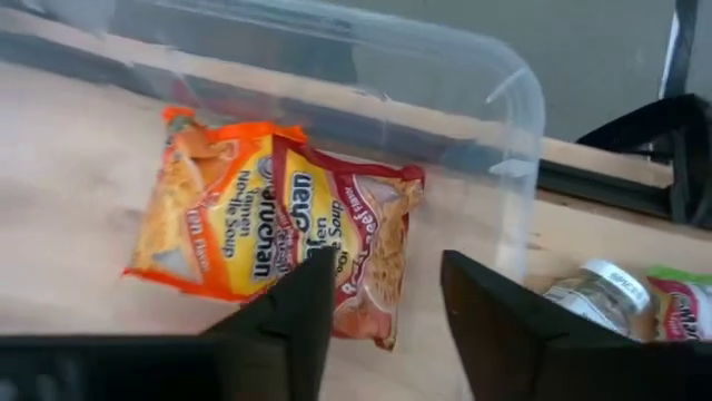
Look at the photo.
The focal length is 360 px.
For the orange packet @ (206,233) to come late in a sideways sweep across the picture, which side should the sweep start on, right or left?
Right

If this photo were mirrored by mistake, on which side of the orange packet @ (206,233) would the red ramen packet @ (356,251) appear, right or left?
Left

